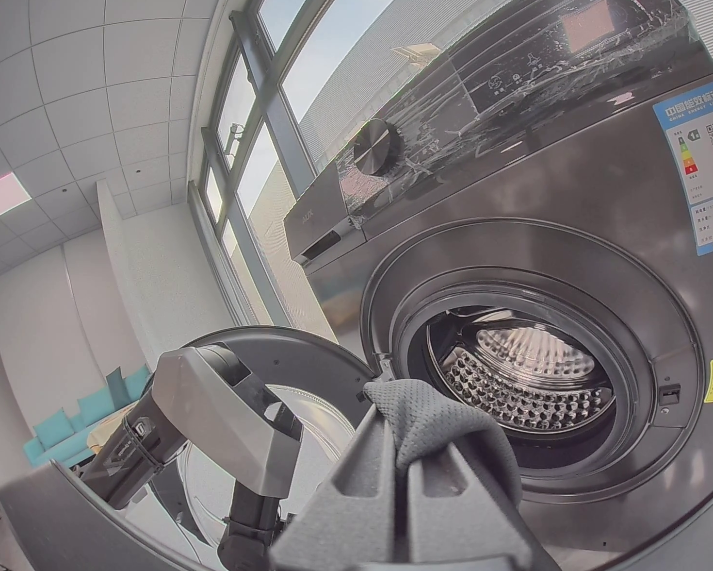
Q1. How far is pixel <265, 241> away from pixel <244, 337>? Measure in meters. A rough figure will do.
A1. 2.22 meters

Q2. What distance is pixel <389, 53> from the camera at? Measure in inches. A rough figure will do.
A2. 32 inches

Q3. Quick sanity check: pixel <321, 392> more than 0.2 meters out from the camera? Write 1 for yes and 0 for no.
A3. 1

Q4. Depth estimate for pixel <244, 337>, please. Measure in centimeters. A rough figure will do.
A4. 37 centimeters

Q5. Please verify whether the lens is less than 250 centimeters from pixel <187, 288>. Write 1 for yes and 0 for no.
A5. 0

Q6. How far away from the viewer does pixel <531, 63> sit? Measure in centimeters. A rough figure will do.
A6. 11 centimeters

